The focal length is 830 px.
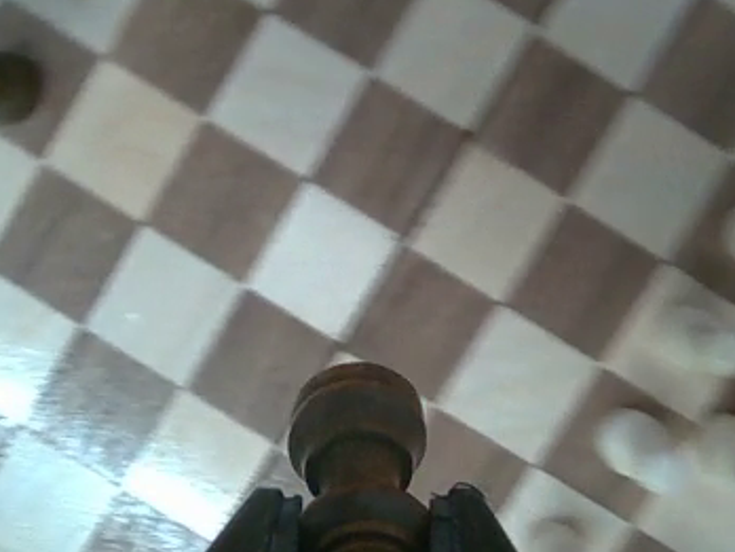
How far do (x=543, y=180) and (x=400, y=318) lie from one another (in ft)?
0.162

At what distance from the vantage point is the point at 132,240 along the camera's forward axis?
20.7cm

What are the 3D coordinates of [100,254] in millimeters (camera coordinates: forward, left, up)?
(207, 67, 5)

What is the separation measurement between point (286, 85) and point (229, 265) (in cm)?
4.7

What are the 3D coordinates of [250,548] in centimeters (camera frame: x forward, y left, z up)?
(7.3, 1.0, -2.4)

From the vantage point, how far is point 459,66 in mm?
202

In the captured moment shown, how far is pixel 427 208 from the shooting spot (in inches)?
8.10

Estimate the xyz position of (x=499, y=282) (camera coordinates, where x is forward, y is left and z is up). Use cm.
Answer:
(20.8, -3.3, -0.1)

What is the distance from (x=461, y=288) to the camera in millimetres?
208

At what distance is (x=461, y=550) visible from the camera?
7.4cm

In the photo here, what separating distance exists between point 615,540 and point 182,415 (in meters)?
0.116

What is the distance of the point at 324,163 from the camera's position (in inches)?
8.06

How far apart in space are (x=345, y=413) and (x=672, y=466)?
125 mm

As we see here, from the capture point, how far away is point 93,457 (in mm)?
212

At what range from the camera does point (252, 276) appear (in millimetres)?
207

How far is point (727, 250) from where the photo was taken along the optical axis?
208 millimetres

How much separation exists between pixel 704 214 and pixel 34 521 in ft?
0.616

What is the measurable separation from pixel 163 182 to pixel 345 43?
2.24 inches
